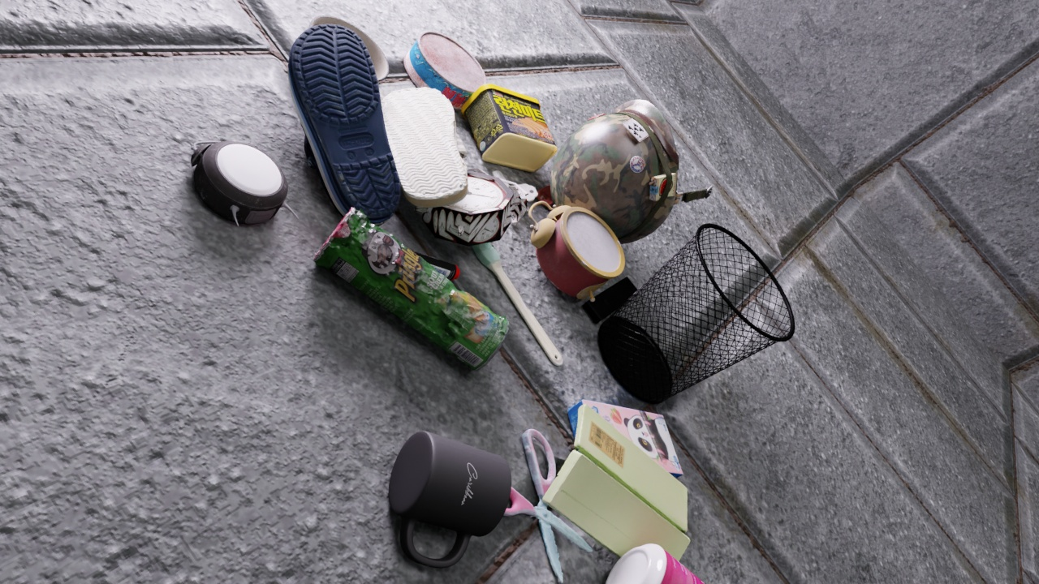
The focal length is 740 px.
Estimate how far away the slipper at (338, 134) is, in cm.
89.0
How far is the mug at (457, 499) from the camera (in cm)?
68.8
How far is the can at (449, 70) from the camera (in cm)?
118.1
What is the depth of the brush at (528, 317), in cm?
98.7
